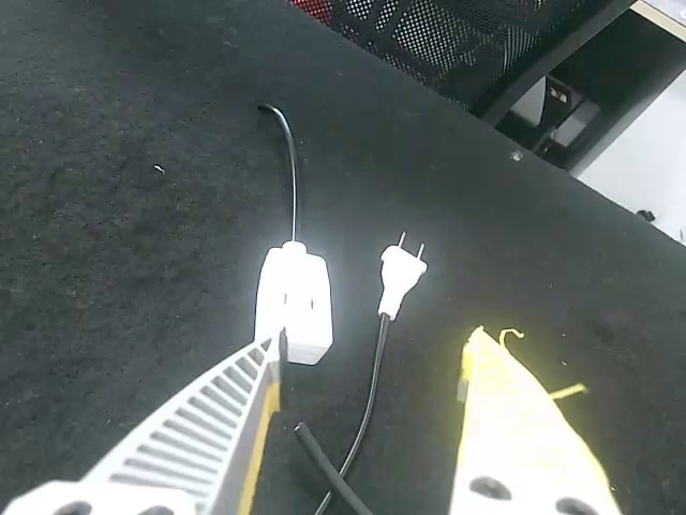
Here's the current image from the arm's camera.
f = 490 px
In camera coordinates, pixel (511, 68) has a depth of 49.8cm.
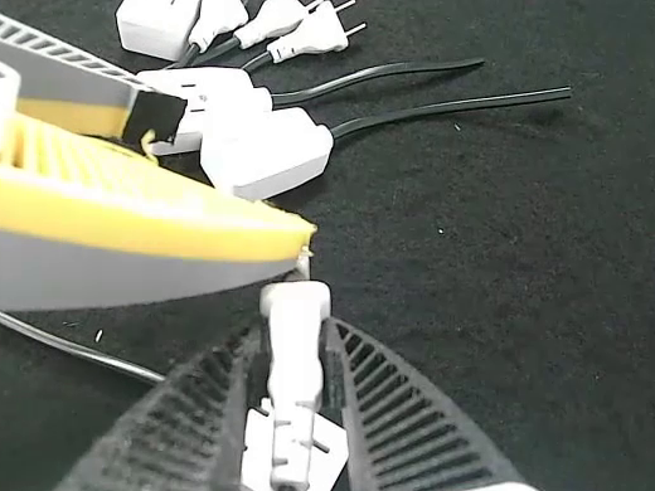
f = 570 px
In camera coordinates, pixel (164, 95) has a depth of 14.0cm.
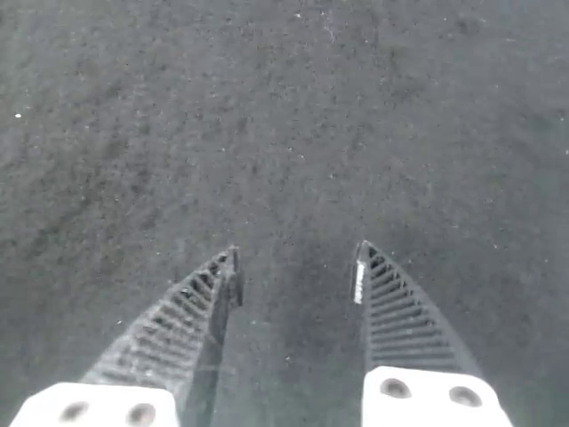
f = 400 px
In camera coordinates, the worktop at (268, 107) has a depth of 16.5cm.
